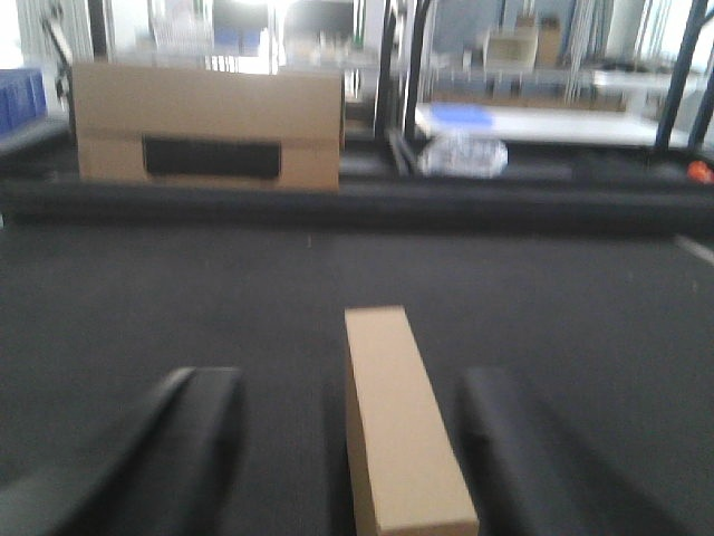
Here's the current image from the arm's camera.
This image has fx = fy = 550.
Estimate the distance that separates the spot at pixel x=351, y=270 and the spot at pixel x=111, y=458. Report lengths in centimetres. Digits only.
82.1

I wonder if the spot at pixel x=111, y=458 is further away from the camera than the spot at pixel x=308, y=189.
nope

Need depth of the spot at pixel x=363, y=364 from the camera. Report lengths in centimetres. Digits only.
42.3

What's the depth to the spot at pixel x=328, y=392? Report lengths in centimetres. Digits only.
61.7

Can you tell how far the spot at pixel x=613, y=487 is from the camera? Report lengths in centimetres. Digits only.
7.6

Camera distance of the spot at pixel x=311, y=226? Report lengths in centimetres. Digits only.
106.0

